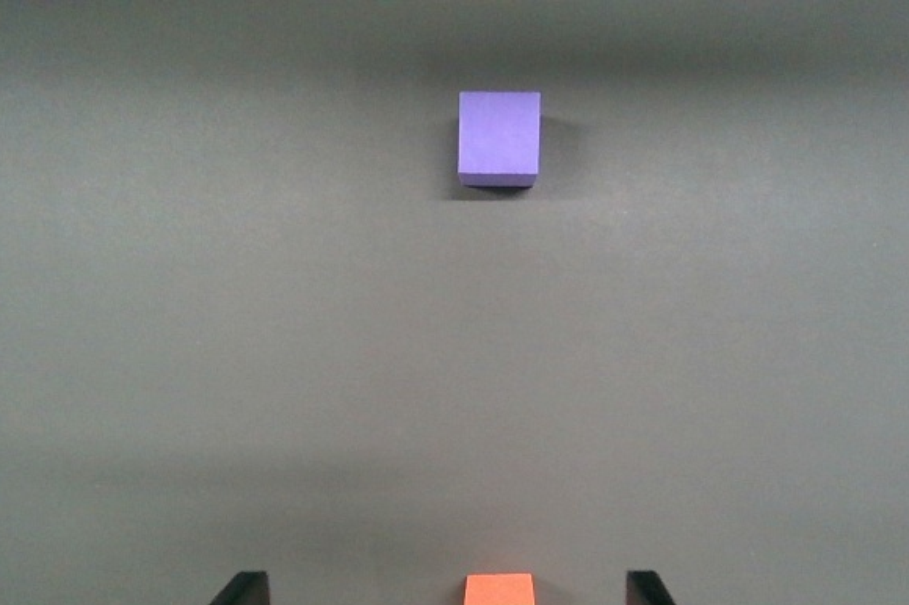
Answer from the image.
Is the width of the purple block at pixel x=497, y=121 above 10 cm?
no

Roughly how far is the orange block at pixel x=497, y=599 from the purple block at pixel x=497, y=121 in the actual scene in cm?
39.5 cm

What's the depth of the orange block at pixel x=497, y=599 in this frame in cm?
52.8 cm

